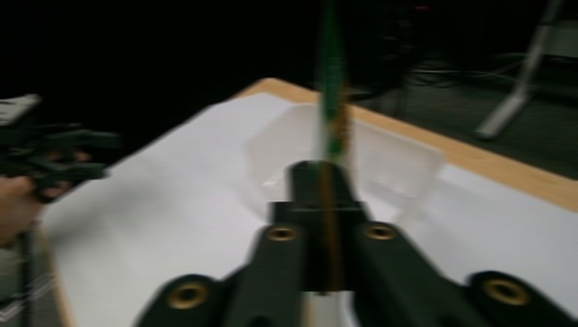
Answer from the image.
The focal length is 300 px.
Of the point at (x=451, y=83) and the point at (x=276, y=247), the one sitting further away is the point at (x=451, y=83).
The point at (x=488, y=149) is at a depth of 1302 mm.
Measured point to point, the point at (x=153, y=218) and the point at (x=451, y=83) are 1809 mm apart.
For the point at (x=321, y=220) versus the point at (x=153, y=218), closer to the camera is the point at (x=321, y=220).
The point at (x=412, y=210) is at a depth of 322 mm.
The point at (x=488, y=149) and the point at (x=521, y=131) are 198 mm apart.
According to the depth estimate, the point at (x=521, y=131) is 1339 mm from the camera.
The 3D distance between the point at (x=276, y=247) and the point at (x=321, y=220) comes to 18 mm.
